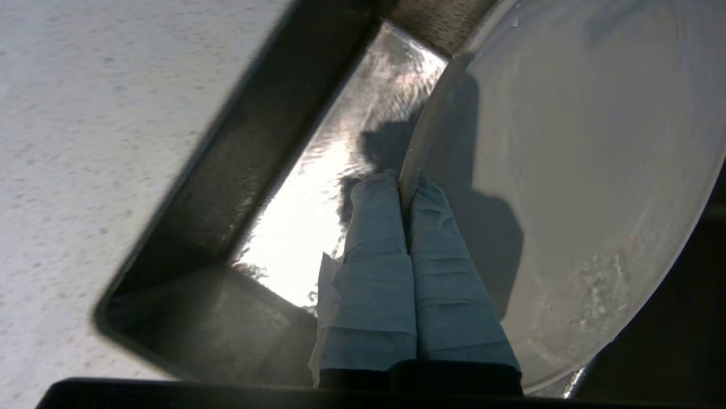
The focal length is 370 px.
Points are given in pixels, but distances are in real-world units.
1. What's the straight distance from pixel <203, 238> over to pixel <352, 111>? No need to be exact. Say it as you would aloud.
Twenty-four centimetres
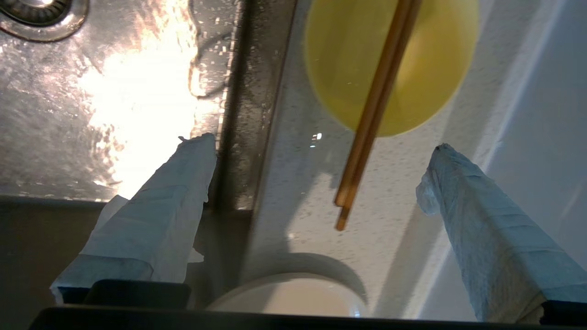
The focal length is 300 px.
2. What's the straight distance from the sink at <115, 91> over to pixel <482, 121>? No need to be exact. Say it as you would aloud.
Forty-four centimetres
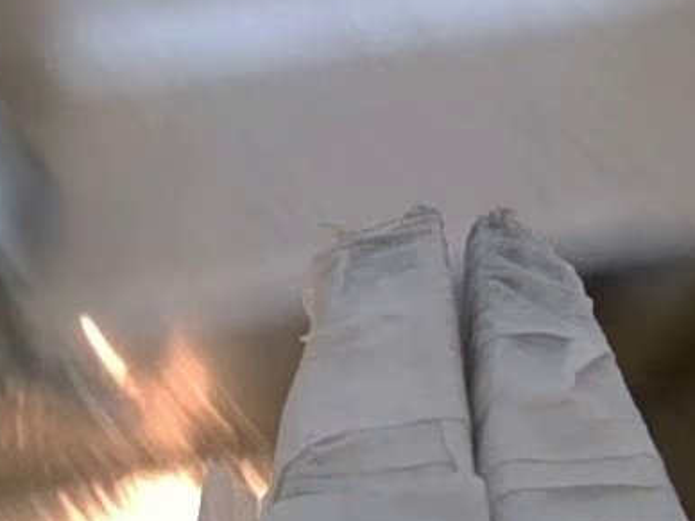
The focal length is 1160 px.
3. What's the straight distance from pixel <190, 344> over to pixel <683, 244>? No need to be exact. Say it as you would aloud.
Seventeen centimetres
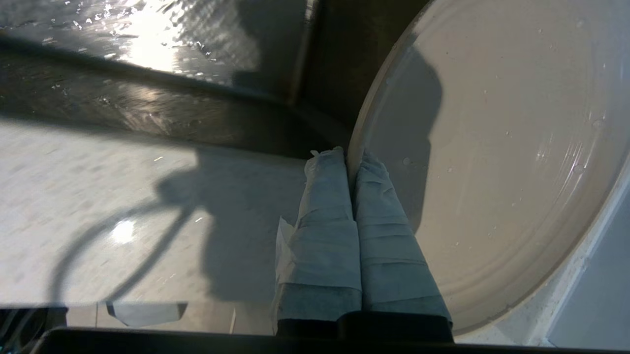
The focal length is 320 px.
4. What's the straight distance from pixel <188, 286> over to pixel <63, 55>? No need to be exact. Say it as you would aloud.
Twenty-seven centimetres
